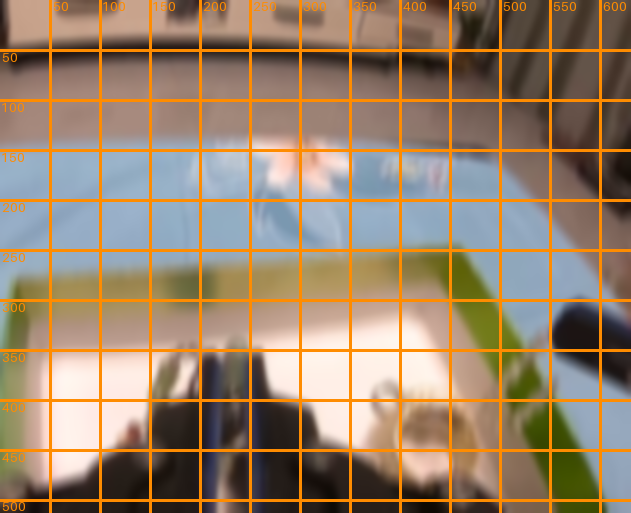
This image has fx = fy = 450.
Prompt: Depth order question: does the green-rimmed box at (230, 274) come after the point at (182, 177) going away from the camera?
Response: No.

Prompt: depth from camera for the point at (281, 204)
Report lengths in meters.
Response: 0.403 meters.

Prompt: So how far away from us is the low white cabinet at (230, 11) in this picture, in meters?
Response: 1.557 meters.

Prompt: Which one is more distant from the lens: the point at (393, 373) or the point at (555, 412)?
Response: The point at (393, 373).

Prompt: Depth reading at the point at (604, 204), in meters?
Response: 1.758 meters.

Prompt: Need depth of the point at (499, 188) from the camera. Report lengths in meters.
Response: 0.544 meters.

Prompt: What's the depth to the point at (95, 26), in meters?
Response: 1.355 meters.

